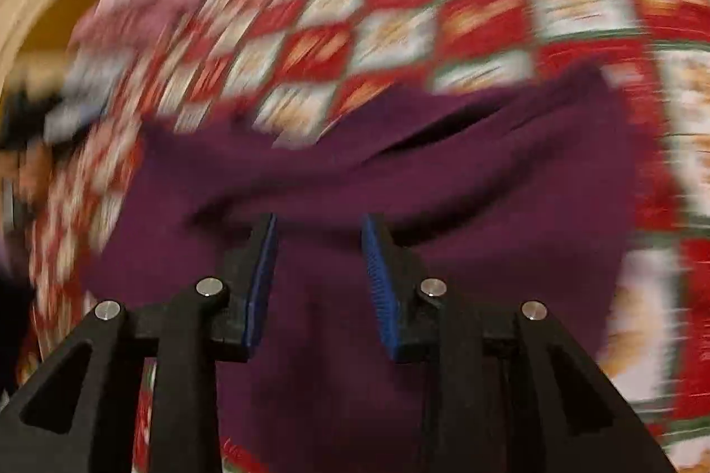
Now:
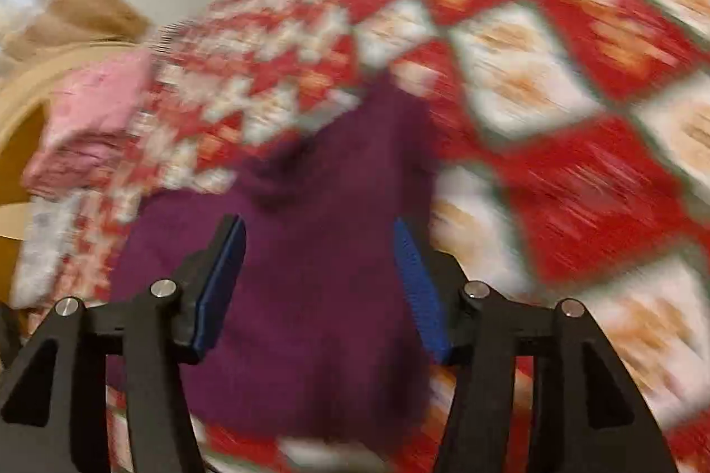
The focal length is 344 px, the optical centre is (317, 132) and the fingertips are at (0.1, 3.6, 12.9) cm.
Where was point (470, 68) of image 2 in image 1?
[675, 106]
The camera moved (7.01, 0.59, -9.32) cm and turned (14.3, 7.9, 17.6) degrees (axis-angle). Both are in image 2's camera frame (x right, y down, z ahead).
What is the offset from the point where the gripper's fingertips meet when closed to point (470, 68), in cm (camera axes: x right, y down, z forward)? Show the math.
Same point in image 1: (675, 106)
Lens distortion: too large to triangulate
Depth: about 25.1 cm
Right of the camera: about 12.1 cm
Down from the camera: about -5.1 cm
Offset = (right, down, depth) - fingertips = (12.1, -5.1, 25.1) - (0.1, 3.6, 12.9) = (12.0, -8.7, 12.2) cm
Would closing now pinch that exact spot? no
